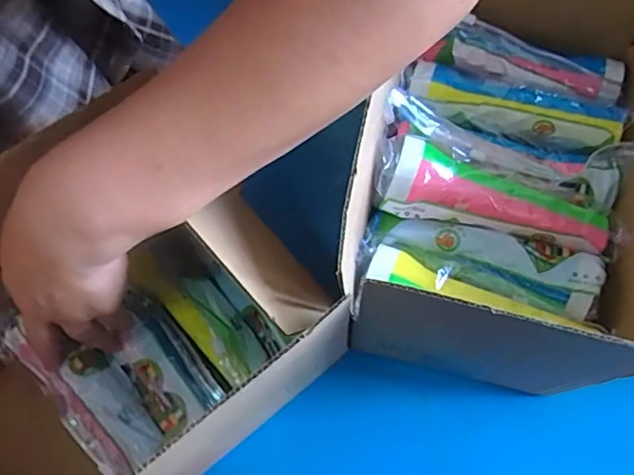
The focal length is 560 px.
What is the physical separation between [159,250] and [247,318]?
84mm

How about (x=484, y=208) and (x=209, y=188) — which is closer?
(x=209, y=188)

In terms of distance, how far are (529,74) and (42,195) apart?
0.35 m

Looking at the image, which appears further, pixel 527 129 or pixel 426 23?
pixel 527 129

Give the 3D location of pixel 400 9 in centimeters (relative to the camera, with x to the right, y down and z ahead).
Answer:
(3.6, -9.6, 23.9)

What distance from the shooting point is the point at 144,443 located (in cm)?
39.0

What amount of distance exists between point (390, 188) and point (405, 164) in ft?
0.06

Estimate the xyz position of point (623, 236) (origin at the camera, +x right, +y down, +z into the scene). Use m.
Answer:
(0.215, -0.001, 0.374)

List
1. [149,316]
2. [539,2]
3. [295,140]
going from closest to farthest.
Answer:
[295,140], [149,316], [539,2]

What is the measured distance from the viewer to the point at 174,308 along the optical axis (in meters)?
0.43

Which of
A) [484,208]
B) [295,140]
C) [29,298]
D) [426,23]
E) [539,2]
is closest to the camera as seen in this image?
[426,23]

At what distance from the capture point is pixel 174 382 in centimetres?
39.9

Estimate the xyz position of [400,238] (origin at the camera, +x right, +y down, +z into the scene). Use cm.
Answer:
(5.8, 0.1, 38.5)

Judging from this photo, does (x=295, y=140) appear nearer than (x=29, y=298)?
Yes

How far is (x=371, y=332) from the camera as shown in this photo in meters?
0.38

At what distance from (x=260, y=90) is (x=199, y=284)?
0.21 metres

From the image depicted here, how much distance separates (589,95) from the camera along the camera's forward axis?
427mm

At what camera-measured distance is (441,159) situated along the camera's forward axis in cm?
39.1

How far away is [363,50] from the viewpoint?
0.25 meters

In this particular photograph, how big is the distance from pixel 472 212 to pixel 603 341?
0.455 ft

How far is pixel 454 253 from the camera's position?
0.38 m

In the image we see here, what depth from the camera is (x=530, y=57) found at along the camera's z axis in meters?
0.43

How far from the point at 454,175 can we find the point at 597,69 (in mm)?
155
